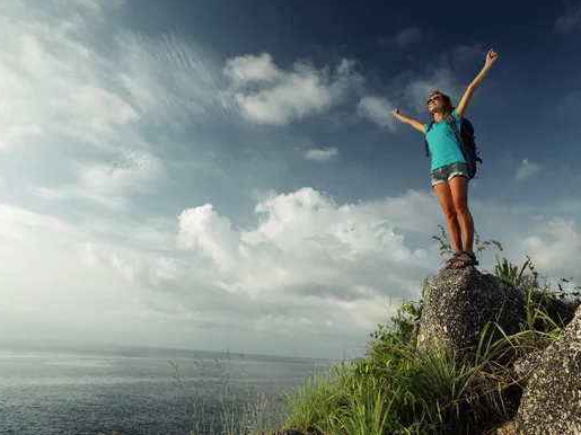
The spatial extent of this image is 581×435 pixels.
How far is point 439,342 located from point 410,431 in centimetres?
135

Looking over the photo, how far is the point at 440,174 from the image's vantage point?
21.0 ft

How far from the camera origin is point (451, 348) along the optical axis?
5.04m

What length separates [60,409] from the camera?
15551 millimetres

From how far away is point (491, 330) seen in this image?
5.15 metres

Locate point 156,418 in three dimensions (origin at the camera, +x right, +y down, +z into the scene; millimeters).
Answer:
(-4996, 7501, 14615)

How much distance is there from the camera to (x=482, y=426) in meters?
4.36

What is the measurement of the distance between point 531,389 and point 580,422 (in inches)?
21.0

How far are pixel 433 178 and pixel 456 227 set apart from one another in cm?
87

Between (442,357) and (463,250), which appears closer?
(442,357)

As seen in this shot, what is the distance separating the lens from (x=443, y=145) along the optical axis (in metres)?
6.45

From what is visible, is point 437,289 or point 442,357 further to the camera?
point 437,289

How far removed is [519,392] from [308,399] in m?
3.13

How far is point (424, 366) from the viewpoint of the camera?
4779 mm

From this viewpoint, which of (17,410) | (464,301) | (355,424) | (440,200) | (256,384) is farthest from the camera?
(256,384)

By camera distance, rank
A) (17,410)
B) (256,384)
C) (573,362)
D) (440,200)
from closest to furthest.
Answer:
(573,362)
(440,200)
(17,410)
(256,384)

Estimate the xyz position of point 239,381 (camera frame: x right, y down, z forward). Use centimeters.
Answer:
(-432, 1402, 3354)

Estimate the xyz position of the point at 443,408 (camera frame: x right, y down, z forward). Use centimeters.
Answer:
(170, 212, 436)

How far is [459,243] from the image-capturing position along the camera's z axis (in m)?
6.27

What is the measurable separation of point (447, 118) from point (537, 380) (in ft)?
14.4

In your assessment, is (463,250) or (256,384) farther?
(256,384)

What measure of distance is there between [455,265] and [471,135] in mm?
2180

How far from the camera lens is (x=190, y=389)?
24226mm
